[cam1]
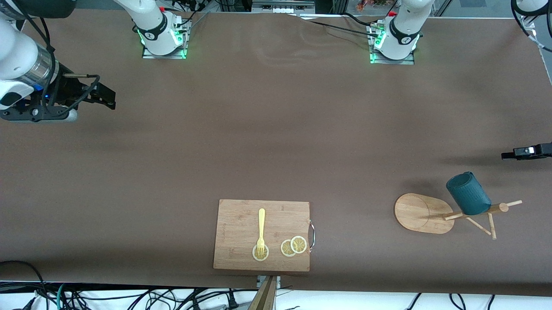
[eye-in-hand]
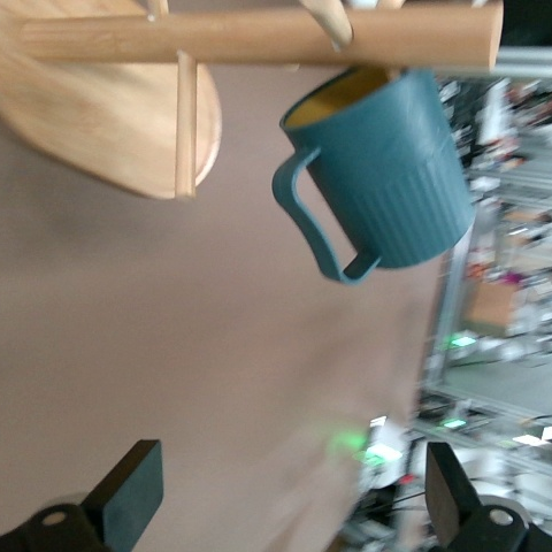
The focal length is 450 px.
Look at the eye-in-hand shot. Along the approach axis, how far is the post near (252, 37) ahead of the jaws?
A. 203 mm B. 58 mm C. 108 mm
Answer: B.
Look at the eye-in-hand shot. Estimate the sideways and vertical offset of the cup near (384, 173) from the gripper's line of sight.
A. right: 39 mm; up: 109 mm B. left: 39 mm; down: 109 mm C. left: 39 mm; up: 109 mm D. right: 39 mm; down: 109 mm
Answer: A.
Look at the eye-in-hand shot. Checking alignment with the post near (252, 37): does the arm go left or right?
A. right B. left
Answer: B.
